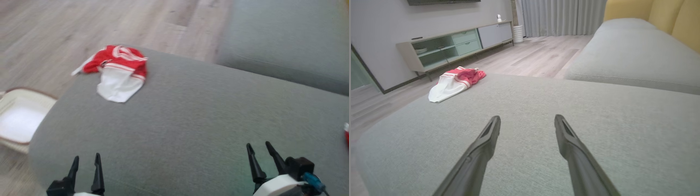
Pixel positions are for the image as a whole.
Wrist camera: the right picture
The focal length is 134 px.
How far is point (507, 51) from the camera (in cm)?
264.9
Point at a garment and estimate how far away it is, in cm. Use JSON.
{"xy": [451, 81], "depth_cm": 43.9}
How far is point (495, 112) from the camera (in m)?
0.31
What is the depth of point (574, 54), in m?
1.88
